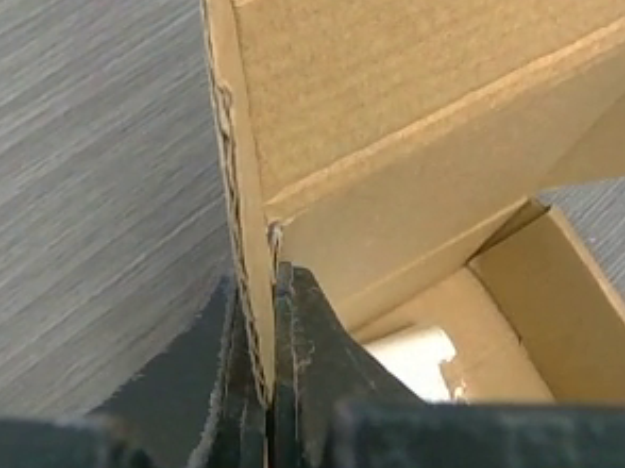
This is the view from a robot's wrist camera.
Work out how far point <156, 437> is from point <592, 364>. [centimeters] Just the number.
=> 21.4
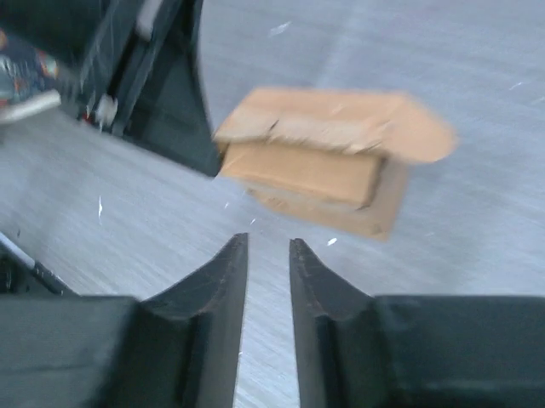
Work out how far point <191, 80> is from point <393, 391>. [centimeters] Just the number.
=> 19.1
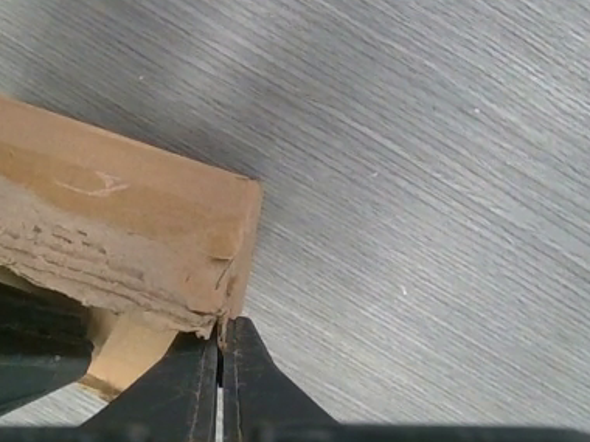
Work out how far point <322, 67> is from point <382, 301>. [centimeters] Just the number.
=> 10.4
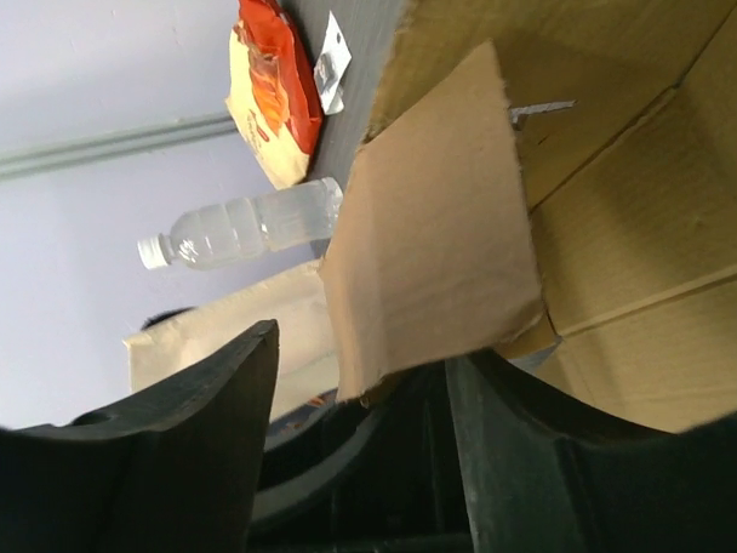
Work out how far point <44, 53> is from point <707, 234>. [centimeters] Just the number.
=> 70.2
